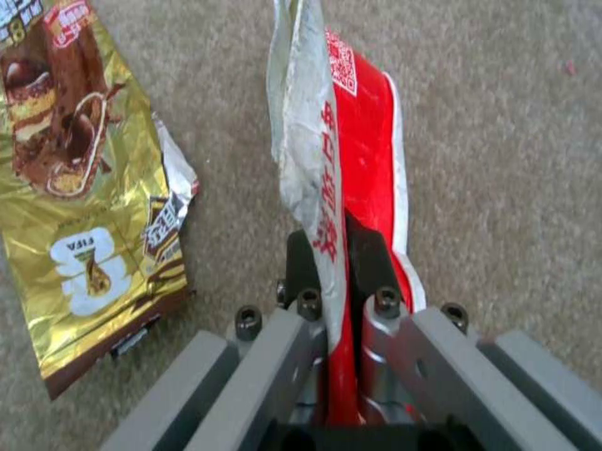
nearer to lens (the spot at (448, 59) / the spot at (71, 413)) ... spot at (71, 413)
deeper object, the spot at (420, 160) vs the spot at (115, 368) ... spot at (420, 160)
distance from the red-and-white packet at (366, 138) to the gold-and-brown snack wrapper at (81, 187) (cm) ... 14
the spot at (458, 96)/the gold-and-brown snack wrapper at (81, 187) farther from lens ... spot at (458, 96)
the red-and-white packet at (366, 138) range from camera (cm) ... 15
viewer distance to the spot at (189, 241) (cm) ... 15
